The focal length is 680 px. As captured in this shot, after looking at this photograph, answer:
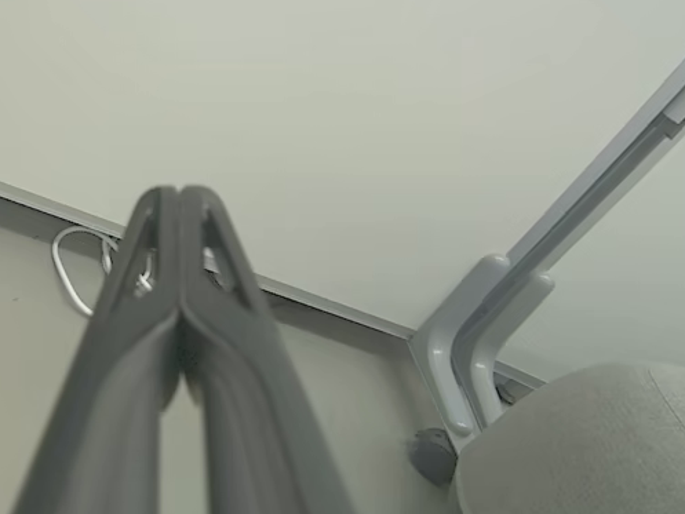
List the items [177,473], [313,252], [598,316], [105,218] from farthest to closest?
[598,316], [313,252], [105,218], [177,473]

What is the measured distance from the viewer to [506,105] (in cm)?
80.0

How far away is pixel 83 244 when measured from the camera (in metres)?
0.854

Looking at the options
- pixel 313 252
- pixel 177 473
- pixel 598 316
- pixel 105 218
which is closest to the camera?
pixel 177 473

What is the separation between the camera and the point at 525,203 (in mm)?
898

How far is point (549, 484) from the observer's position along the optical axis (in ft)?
2.193

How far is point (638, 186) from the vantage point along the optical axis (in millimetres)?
913

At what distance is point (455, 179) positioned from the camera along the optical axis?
85.4cm

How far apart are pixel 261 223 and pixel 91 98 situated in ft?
0.862

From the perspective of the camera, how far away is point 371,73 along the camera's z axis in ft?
2.416

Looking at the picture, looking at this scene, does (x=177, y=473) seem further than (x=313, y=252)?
No

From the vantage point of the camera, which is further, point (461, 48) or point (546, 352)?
point (546, 352)

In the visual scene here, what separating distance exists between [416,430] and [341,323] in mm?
183

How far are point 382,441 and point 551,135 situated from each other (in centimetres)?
43.3

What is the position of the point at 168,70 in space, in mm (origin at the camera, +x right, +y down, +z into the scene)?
(-181, -198, 685)

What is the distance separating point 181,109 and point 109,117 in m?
0.081

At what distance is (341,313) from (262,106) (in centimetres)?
34.1

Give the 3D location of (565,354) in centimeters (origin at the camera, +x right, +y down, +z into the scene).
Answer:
(31.9, 13.8, 109.8)

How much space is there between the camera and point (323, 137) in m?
0.777

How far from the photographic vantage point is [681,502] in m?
0.584

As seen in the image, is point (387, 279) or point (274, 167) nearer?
point (274, 167)

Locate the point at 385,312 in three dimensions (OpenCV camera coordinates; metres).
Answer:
(0.056, 0.074, 0.978)

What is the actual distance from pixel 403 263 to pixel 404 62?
28.8 centimetres
